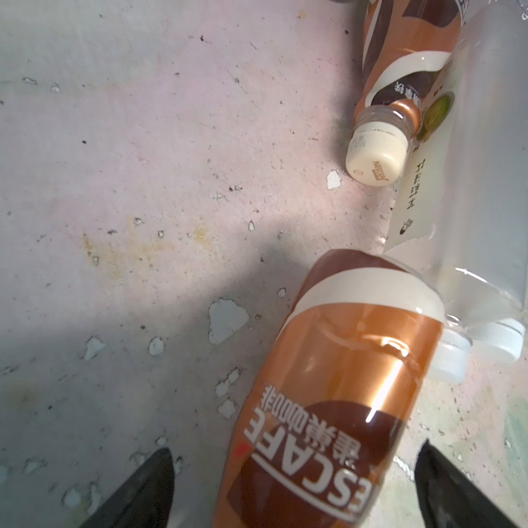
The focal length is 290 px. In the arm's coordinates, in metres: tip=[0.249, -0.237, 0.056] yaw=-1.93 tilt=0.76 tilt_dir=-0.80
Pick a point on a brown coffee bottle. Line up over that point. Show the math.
Brown coffee bottle: pixel (339, 388)
Where the gripper would land: (290, 460)
Error right in the image: about 0.011 m
Error up in the image: about 0.020 m
Image right, in the arm's axes = (cos(yaw), sin(yaw)) = (cos(-1.93), sin(-1.93)) = (-0.352, -0.936)
Image up, in the arm's axes = (-sin(yaw), cos(yaw)) = (0.936, -0.352)
Move = error right * image right + error up * image up = 0.011 * (-0.352, -0.936) + 0.020 * (0.936, -0.352) = (0.015, -0.017) m
Goal = tip + move = (0.249, -0.237) + (0.015, -0.017) = (0.264, -0.254) m
Distance to move = sqrt(0.015^2 + (-0.017)^2) = 0.023 m
Lined up to begin with (within 0.02 m)? 0.023 >= 0.02, so no
